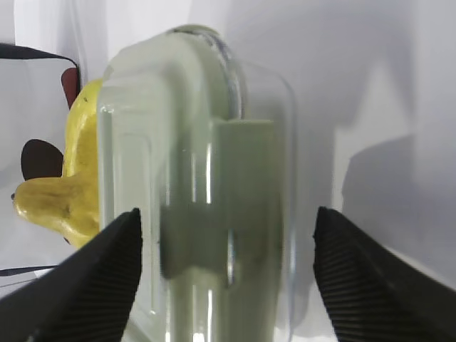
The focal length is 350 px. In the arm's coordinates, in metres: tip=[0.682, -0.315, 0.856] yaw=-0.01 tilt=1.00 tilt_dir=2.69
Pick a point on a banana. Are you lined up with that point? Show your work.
Banana: at (60, 204)
Where the gripper would land if it went straight down: (226, 231)
Gap right in the image ≈ -0.146 m
Gap up in the image ≈ -0.010 m, ignoring height (the point only appears above the landing spot because of the viewpoint)
Image right, in the arm's axes = (cos(yaw), sin(yaw)) = (cos(-0.01), sin(-0.01)) = (1.000, -0.010)
Image up, in the arm's axes = (-sin(yaw), cos(yaw)) = (0.010, 1.000)
Move = gap right × image right + gap up × image up = -0.146 × (1.000, -0.010) + (-0.010) × (0.010, 1.000) = (-0.146, -0.009) m
New position = tip + move = (0.682, -0.315) + (-0.146, -0.009) = (0.536, -0.324) m
Distance to move = √((-0.146)² + (-0.009)²) = 0.146 m
Lined up (within 0.02 m)? 0.146 ≥ 0.02, so no
